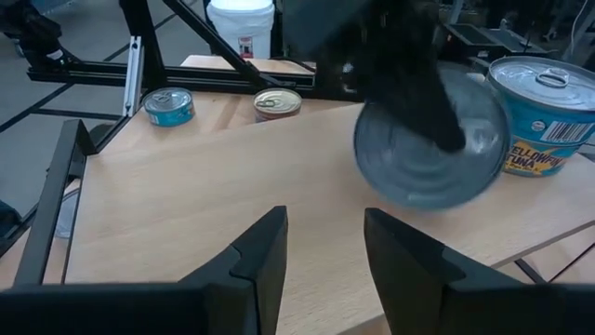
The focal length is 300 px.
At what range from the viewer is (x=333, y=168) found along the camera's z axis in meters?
0.238

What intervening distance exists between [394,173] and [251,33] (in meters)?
2.221

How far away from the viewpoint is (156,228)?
0.627 ft

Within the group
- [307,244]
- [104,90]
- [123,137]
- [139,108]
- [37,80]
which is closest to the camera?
[307,244]

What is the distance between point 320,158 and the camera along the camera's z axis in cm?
24.7

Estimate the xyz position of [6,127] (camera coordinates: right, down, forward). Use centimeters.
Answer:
(-185.1, -26.0, 189.4)

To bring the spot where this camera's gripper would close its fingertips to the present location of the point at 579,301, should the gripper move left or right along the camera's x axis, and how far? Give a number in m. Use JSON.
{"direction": "right", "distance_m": 0.023}

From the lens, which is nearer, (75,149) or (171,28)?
(75,149)

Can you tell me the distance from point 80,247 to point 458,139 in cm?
23.0

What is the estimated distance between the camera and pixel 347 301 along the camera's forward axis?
160 mm

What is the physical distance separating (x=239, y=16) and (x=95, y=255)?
7.169 ft

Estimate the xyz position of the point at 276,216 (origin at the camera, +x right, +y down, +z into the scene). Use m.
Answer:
(-0.007, 0.015, 0.097)

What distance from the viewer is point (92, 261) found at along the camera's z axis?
173 millimetres

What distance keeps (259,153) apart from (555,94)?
226 millimetres

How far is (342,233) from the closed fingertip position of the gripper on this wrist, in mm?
88

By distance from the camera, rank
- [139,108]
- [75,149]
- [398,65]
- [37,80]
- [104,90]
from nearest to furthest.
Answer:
[398,65] < [75,149] < [139,108] < [37,80] < [104,90]

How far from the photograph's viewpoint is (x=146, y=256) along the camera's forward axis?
0.579 ft

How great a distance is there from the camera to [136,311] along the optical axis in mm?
35

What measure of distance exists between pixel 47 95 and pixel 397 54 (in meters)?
2.861

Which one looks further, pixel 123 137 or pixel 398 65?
pixel 123 137

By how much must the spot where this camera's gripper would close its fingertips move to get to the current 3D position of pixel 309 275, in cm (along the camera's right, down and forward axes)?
(-0.5, 4.2, 6.1)

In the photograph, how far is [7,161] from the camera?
1.663 metres

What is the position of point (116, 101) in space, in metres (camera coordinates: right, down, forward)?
(-1.318, -0.484, 2.161)

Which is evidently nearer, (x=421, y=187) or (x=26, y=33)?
(x=421, y=187)

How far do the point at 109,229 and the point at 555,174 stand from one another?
13.13 inches

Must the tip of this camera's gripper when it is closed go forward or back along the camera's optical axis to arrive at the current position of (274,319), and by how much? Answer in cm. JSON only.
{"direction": "back", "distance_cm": 2.2}

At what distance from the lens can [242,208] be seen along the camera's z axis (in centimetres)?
20.5
